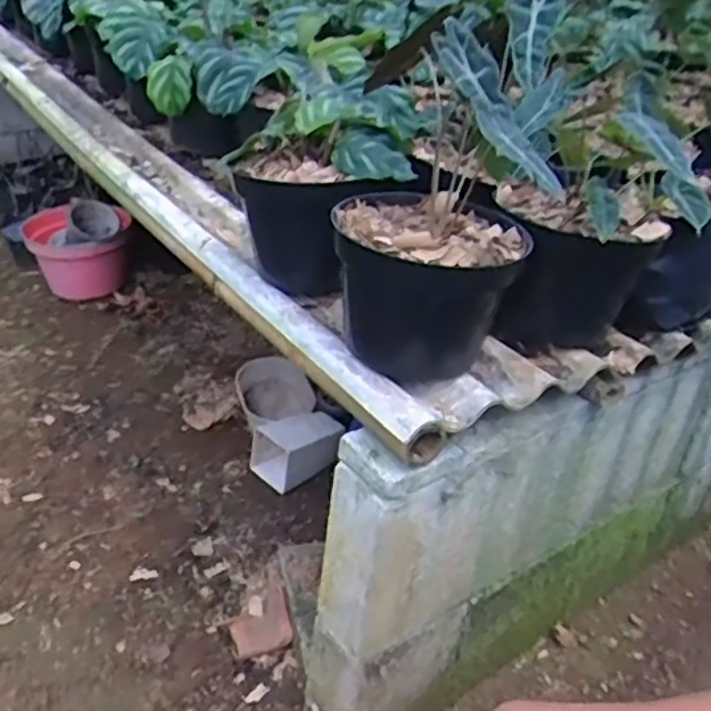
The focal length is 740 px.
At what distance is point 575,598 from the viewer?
989 mm

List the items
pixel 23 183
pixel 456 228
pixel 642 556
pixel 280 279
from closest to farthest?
pixel 456 228 < pixel 280 279 < pixel 642 556 < pixel 23 183

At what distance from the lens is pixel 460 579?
0.781 meters

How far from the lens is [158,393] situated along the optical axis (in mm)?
1377

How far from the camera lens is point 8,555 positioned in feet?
3.372

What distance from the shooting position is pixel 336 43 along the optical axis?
1319 millimetres

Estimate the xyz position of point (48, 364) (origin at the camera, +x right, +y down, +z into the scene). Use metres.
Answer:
(-0.595, 0.017, 1.435)

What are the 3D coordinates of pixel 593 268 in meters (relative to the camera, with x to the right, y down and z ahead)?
(0.234, -0.085, 0.728)

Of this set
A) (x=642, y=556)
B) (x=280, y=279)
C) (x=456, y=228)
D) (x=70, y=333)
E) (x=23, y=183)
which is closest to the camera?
(x=456, y=228)

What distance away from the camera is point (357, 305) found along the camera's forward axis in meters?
0.666

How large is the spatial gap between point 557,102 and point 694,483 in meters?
0.642

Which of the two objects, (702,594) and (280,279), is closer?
(280,279)

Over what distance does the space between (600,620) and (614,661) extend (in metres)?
0.064

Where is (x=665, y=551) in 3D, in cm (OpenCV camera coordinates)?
(45.8, 28.9, 109.5)

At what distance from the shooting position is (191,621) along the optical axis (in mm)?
976

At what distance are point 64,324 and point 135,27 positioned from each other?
0.612 metres

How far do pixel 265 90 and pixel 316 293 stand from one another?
0.470 m

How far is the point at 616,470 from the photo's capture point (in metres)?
0.892

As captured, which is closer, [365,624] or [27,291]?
[365,624]

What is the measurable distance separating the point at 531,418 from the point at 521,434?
1.8 cm

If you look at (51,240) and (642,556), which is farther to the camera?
(51,240)

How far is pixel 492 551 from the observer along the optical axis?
797 millimetres

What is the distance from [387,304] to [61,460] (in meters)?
0.786
